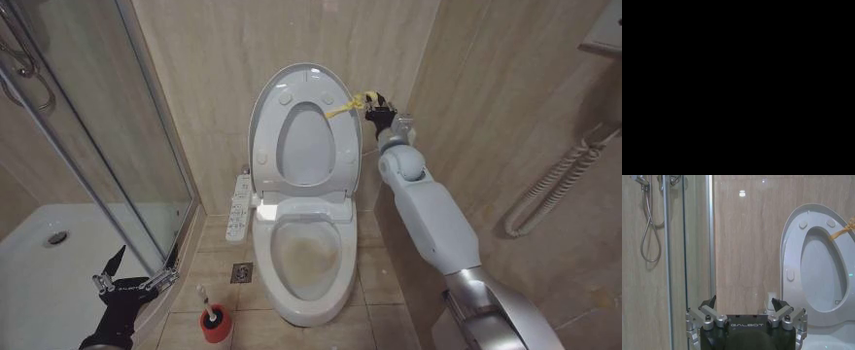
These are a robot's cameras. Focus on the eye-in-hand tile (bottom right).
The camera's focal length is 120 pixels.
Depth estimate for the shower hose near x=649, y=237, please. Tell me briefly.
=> The camera is 909 mm from the shower hose near x=649, y=237.
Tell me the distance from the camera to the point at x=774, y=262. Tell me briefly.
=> Its depth is about 849 mm.
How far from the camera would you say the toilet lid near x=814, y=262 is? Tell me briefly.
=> Looks like 593 mm.
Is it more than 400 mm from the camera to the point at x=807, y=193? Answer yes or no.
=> yes
